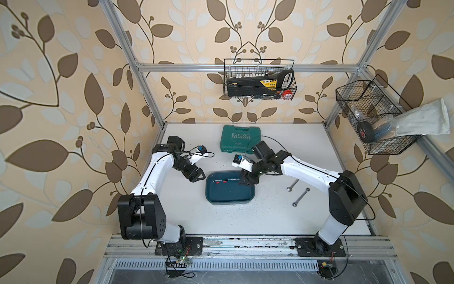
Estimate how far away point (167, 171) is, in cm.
55.9
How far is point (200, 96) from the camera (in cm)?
109.5
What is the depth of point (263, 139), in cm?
114.9
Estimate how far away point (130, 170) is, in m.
0.917
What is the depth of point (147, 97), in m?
1.071
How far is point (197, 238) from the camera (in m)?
0.770
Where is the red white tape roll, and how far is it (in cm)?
(287, 94), 87.5 cm
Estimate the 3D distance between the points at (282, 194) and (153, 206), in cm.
67.3
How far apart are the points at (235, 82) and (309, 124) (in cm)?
68.4
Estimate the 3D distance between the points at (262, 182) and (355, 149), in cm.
58.2
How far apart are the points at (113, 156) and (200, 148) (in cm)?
40.0
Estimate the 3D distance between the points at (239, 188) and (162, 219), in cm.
50.4
